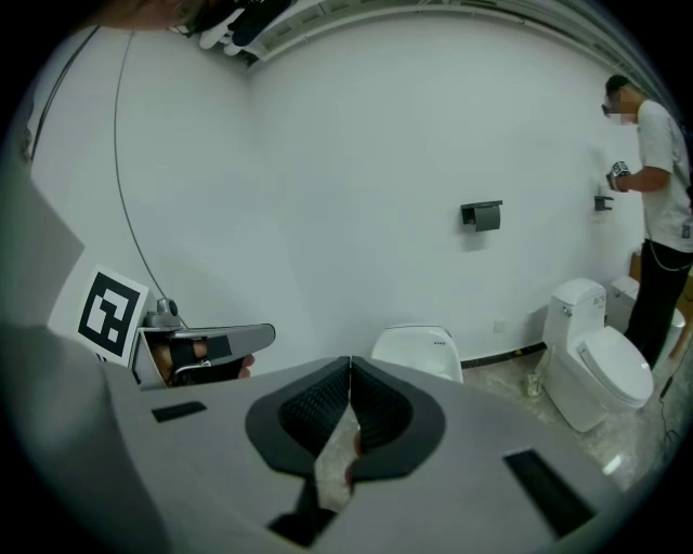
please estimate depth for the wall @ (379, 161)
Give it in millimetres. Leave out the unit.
711
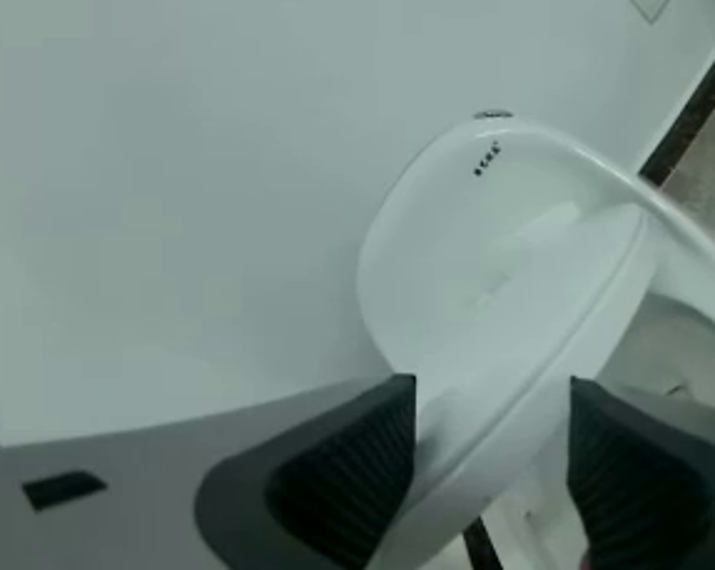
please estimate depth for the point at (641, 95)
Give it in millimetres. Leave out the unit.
577
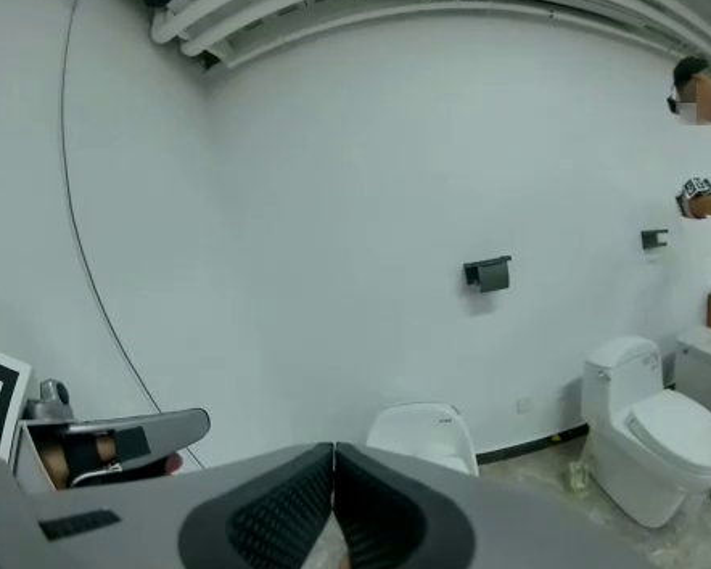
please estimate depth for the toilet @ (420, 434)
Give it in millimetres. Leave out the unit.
806
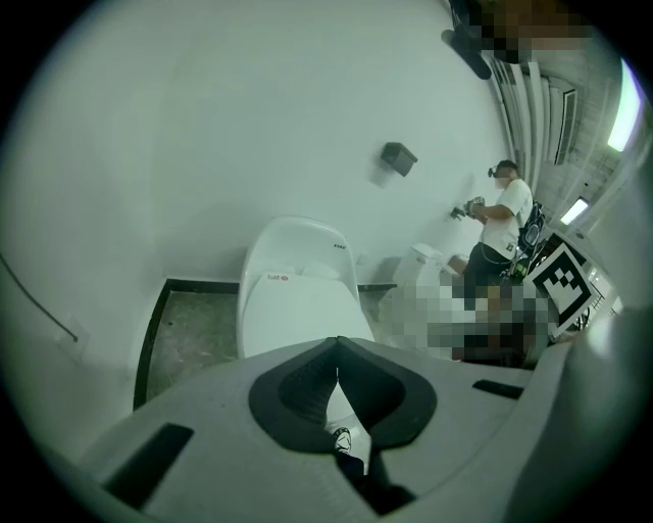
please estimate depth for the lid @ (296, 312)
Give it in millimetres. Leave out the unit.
403
